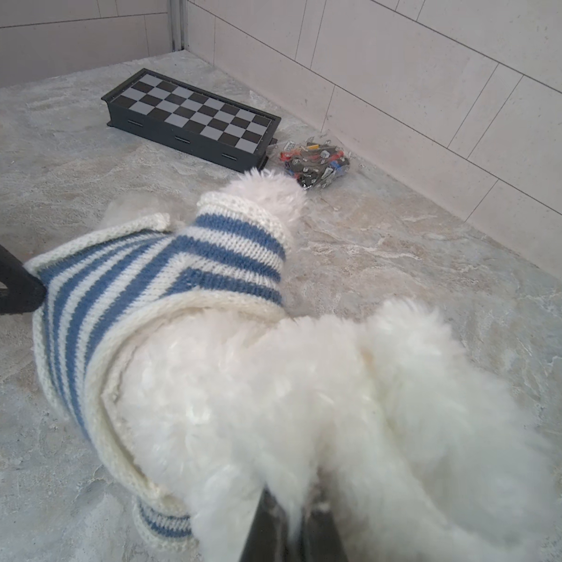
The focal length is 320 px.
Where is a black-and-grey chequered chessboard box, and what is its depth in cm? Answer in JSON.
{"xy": [159, 108], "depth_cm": 48.5}
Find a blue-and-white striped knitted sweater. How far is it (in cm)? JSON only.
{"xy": [131, 274], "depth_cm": 13.2}
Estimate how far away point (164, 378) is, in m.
0.115
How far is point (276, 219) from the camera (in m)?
0.141
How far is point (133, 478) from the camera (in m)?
0.129
